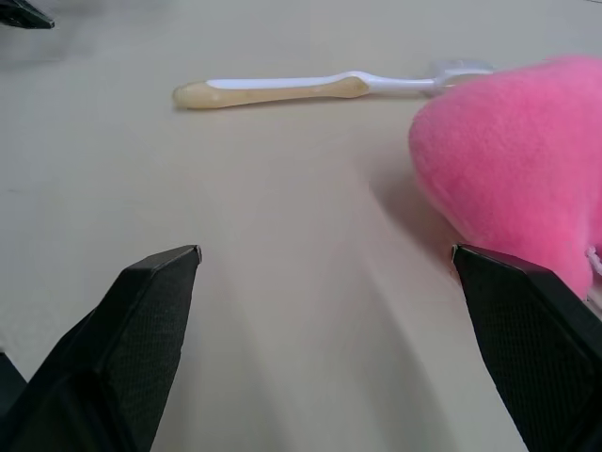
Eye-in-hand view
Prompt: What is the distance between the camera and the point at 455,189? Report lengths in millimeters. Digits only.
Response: 136

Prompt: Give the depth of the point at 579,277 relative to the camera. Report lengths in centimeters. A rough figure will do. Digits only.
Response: 13

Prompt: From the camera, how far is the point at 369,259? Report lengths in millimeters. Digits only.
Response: 164

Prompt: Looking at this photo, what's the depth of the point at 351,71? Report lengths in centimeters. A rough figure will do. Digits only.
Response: 24

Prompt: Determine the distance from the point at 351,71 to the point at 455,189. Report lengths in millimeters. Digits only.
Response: 137

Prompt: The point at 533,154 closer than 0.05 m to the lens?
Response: No

